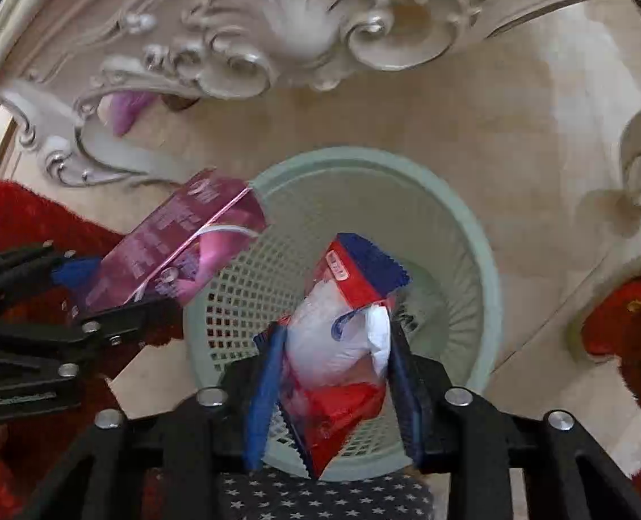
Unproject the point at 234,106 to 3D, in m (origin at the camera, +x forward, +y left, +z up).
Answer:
(0.644, 0.178, 0.308)

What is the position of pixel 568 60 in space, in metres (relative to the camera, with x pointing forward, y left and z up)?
(0.408, -0.422, 0.336)

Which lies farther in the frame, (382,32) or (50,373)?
(382,32)

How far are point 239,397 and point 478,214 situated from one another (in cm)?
42.9

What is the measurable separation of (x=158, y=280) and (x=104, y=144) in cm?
32.6

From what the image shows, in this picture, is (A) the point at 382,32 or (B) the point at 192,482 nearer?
(B) the point at 192,482

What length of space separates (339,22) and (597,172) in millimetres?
430

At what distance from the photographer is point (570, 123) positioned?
393 mm

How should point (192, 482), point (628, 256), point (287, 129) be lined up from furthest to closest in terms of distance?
1. point (287, 129)
2. point (628, 256)
3. point (192, 482)

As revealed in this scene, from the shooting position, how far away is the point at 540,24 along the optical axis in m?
0.439

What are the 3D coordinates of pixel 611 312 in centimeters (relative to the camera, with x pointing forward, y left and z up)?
(27.1, -30.7, -6.1)

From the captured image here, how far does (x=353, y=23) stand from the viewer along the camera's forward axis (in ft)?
0.548

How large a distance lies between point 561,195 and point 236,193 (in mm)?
431

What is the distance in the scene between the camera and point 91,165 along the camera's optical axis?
14.25 inches

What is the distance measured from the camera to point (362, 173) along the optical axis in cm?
26.4

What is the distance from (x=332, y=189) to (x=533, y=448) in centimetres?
26.2

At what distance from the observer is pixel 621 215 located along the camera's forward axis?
1.120 ft

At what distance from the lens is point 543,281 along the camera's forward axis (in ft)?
1.247

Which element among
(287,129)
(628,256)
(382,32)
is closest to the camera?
(382,32)

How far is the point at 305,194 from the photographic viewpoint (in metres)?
0.302

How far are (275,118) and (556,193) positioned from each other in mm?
483

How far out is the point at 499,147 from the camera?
43.2 centimetres

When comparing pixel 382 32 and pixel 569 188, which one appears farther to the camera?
pixel 569 188
